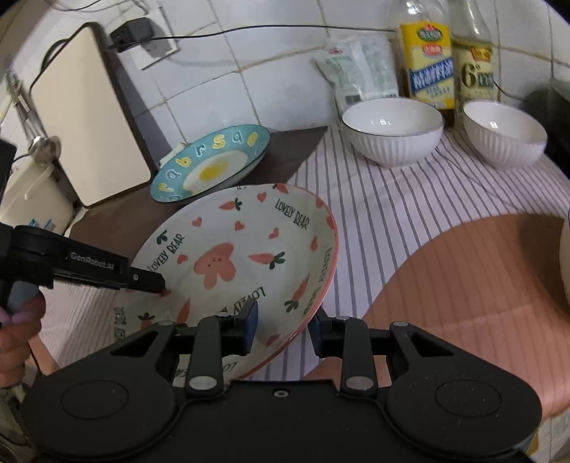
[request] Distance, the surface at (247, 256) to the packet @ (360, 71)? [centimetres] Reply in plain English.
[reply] The Euclidean distance from the surface at (247, 256) to the packet @ (360, 71) measures 30.9 cm.
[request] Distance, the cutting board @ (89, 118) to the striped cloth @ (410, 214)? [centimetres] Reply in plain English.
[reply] The Euclidean distance from the cutting board @ (89, 118) to the striped cloth @ (410, 214) measures 55.9 cm.
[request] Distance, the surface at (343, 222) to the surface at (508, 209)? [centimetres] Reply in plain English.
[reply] The Euclidean distance from the surface at (343, 222) to the surface at (508, 209) measures 18.1 cm.
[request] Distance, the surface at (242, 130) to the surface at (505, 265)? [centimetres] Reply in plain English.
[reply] The Euclidean distance from the surface at (242, 130) to the surface at (505, 265) measures 41.7 cm.
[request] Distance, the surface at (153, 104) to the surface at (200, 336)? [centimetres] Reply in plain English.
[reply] The Euclidean distance from the surface at (153, 104) to the surface at (200, 336) measures 48.6 cm.
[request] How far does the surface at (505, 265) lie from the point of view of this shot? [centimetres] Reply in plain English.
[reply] The surface at (505, 265) appears at a camera distance of 16.4 cm.
